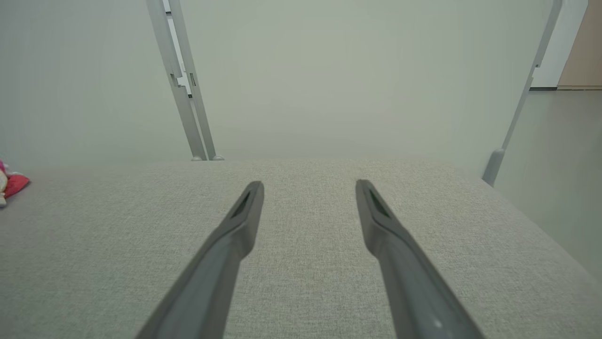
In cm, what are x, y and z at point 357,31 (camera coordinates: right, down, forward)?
(15.5, -36.2, 60.4)

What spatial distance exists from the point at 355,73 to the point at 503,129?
1.734ft

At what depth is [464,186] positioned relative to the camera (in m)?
0.367

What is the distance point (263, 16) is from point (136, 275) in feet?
2.039

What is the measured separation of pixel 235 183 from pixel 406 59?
57.9 cm

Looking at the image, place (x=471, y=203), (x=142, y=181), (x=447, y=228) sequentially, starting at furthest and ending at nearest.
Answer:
(x=142, y=181) → (x=471, y=203) → (x=447, y=228)

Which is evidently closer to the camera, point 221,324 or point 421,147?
point 221,324

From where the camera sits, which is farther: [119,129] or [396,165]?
[119,129]

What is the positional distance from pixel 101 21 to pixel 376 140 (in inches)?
33.51

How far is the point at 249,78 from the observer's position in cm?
66.5

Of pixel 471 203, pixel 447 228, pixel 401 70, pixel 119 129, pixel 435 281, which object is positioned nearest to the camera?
pixel 435 281

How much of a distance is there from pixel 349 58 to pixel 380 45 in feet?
0.286

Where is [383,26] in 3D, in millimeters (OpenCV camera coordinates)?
(221, -373, 597)

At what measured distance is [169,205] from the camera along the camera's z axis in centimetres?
32.8

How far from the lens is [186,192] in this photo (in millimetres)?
356

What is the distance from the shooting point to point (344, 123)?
72.5 cm

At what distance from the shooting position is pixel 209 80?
2.199ft

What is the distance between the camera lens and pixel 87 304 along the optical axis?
205 mm

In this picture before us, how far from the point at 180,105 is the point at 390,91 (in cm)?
63.2

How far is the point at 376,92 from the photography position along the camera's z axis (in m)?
0.678

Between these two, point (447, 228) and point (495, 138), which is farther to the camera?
point (495, 138)

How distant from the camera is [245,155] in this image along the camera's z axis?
789mm

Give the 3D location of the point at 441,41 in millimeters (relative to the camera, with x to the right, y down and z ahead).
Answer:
(386, -343, 612)
